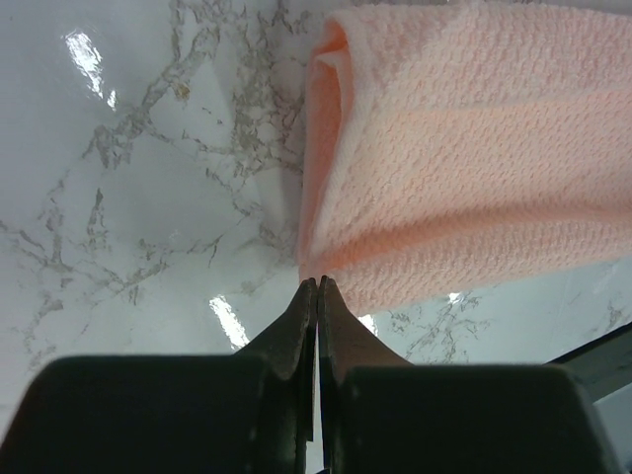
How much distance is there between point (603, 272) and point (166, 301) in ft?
0.998

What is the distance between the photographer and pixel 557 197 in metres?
0.194

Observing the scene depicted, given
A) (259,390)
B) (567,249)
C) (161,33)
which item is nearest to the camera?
(259,390)

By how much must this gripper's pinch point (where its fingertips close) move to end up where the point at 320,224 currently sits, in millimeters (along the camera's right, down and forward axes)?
(1, -24, 2)

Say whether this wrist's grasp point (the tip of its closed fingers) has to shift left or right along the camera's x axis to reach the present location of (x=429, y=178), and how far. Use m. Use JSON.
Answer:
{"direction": "right", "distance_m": 0.046}

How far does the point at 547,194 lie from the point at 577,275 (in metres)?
0.121

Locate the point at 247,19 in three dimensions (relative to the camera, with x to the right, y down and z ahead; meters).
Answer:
(-0.024, -0.070, 0.122)

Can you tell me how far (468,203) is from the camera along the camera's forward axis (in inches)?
7.01

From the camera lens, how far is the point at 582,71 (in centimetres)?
15.1

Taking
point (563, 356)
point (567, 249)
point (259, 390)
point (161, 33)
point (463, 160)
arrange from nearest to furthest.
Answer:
point (259, 390), point (161, 33), point (463, 160), point (567, 249), point (563, 356)

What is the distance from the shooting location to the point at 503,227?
0.604ft

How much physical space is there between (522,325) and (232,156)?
25.3 cm

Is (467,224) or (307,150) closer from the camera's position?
(307,150)

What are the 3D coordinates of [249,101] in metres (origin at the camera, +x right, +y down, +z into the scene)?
(-0.026, -0.048, 0.136)

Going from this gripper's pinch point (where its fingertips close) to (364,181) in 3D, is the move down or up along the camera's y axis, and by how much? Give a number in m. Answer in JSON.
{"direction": "up", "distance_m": 0.041}

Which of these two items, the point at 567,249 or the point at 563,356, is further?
the point at 563,356

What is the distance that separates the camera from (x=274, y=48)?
0.425 feet

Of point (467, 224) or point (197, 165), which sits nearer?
point (197, 165)

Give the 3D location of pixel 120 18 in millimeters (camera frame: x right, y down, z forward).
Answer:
(-58, -64, 112)

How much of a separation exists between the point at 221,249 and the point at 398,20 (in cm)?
10.8

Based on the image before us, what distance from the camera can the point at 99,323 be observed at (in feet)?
0.537

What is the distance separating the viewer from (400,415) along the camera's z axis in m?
0.032

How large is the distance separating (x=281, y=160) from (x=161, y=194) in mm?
47

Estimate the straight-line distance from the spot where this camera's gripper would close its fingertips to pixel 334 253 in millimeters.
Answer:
18

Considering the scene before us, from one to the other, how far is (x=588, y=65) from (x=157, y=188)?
0.568 ft

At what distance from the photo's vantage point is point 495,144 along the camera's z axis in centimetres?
16.3

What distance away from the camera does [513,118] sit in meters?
0.158
